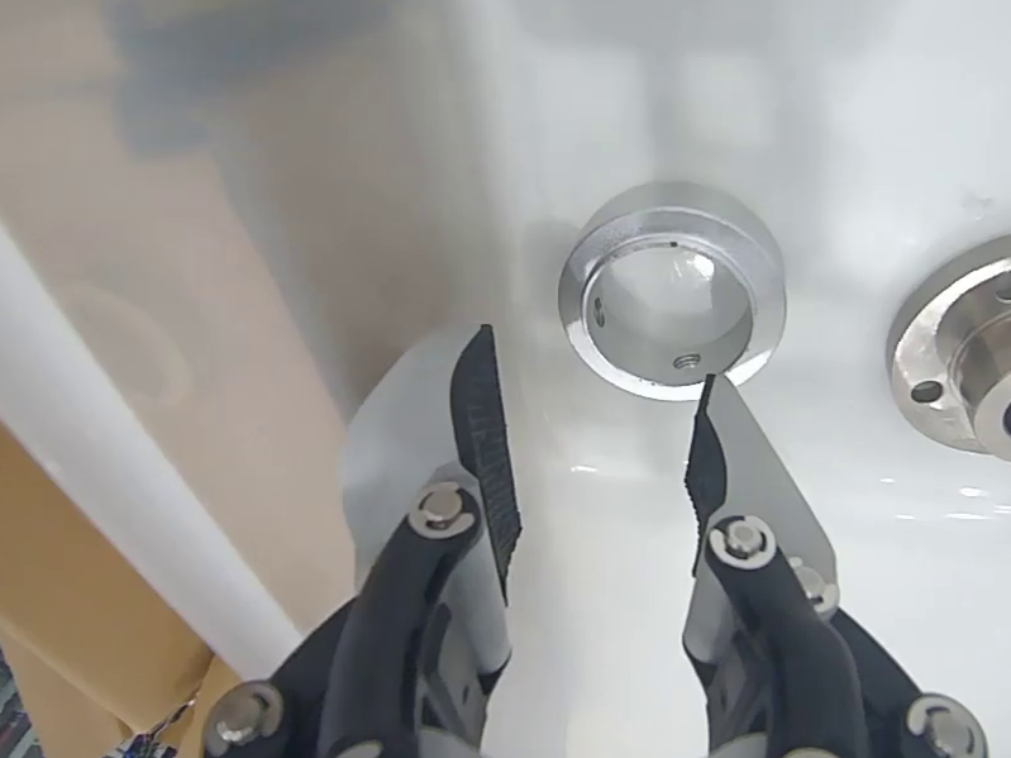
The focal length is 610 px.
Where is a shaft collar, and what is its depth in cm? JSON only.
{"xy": [686, 214], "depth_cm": 12.4}
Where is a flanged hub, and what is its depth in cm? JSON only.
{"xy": [942, 349], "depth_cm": 12.9}
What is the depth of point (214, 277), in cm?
7.3
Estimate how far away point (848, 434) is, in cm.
15.8
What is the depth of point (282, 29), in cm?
8.0
